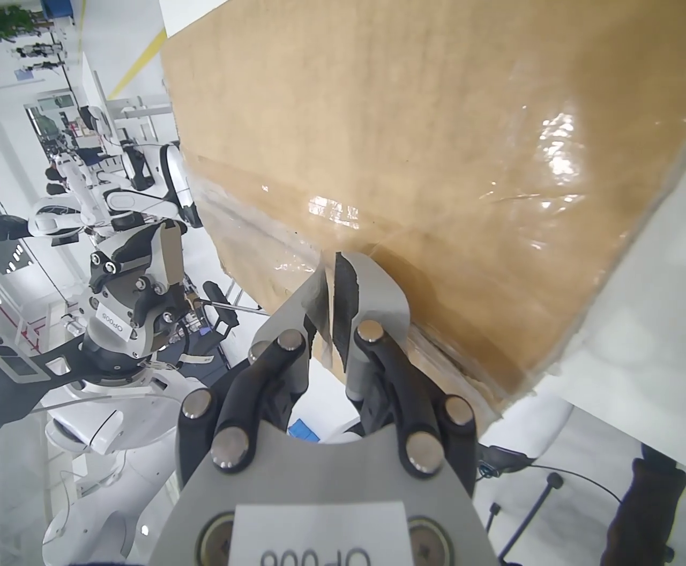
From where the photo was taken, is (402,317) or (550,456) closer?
(402,317)

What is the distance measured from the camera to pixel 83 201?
1456mm

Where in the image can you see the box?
(402, 134)

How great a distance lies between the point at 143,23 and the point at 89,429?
3.198m

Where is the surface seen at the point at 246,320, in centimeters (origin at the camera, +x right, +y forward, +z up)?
(-110.4, 331.7, -63.3)

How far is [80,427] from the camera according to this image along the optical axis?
23.7cm

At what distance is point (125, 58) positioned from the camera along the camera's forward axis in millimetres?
2622

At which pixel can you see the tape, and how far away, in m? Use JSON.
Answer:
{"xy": [321, 305], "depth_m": 0.112}

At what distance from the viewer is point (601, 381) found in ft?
0.648

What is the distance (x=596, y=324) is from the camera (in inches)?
7.36

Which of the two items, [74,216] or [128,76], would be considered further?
[128,76]

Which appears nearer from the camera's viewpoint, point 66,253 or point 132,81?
point 132,81

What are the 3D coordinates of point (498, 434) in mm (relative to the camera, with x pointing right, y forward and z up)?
(447, 645, -436)

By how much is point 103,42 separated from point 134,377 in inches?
194.57

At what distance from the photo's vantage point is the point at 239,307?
6.734 ft

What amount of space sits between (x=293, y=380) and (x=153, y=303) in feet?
0.552

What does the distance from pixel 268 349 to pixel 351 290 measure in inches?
1.54

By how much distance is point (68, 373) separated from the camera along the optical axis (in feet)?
0.659

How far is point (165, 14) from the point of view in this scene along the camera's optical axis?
0.479 meters
